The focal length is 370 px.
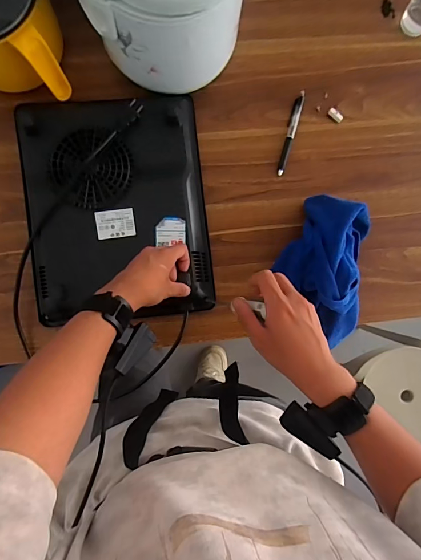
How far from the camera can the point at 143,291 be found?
0.442 metres

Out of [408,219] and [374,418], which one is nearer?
[374,418]

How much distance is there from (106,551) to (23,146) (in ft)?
1.832

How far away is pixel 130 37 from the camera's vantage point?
502 mm

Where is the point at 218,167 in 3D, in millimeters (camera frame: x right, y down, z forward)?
(14, -184, 628)

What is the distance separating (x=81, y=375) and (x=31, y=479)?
93 millimetres

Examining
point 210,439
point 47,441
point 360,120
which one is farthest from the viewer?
point 360,120

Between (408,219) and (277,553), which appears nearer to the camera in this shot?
(277,553)

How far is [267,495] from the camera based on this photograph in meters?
0.306

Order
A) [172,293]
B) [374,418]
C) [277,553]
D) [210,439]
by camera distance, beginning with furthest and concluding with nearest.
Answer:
[172,293] > [210,439] > [374,418] > [277,553]

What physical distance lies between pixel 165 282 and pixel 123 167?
20.5 centimetres

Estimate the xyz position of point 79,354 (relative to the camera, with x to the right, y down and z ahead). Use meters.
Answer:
(-0.119, 0.069, 0.332)

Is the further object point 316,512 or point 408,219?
point 408,219

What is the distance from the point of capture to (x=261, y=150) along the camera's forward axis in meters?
0.634

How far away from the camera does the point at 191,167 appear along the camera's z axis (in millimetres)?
593

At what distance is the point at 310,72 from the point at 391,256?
346mm

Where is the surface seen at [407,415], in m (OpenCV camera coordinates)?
(0.512, 0.355, 0.905)

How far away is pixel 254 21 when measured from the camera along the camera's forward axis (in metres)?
0.658

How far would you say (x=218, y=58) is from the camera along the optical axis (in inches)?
22.92

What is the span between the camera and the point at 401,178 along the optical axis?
2.112ft

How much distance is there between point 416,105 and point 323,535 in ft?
2.326

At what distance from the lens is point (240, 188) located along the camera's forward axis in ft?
2.057

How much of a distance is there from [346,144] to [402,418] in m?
0.702
